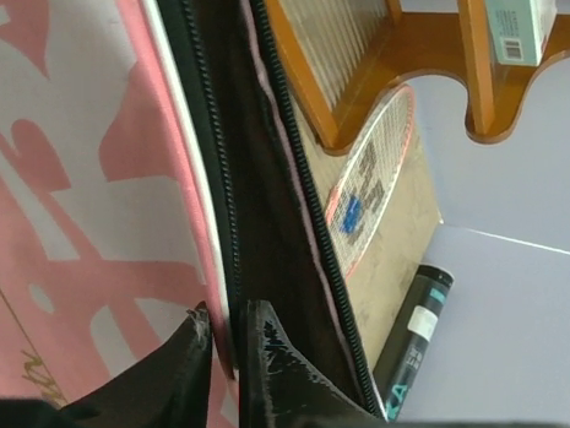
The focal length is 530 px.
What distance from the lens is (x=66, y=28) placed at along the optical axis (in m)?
0.120

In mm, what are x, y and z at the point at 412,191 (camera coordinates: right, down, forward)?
(193, -33, 809)

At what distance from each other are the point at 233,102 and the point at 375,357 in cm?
76.8

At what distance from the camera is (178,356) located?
10.2cm

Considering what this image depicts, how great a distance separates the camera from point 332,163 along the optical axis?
54.5 centimetres

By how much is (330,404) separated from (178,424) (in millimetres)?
26

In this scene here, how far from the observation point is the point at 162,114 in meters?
0.115

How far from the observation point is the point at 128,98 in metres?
0.119

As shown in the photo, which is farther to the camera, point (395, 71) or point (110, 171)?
point (395, 71)

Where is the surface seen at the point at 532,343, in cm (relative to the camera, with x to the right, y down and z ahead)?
(38.9, 20.4, 83.5)

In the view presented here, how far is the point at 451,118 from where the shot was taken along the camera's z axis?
72.8 centimetres

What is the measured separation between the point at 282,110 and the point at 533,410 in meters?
0.813

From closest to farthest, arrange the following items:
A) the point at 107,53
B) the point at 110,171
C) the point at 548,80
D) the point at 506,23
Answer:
the point at 107,53
the point at 110,171
the point at 506,23
the point at 548,80

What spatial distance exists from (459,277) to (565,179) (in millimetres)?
271

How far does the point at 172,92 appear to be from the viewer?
0.371ft

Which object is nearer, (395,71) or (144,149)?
(144,149)

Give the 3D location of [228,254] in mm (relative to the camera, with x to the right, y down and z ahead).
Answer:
(-13, 10, 124)

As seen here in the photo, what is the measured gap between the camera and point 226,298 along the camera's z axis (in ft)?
0.413

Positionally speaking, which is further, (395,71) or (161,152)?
(395,71)

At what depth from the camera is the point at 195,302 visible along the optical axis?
0.136 meters

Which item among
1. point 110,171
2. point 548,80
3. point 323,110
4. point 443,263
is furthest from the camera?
point 443,263

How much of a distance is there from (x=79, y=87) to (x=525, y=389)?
84.7 centimetres

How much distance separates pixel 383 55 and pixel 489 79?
15.6 centimetres
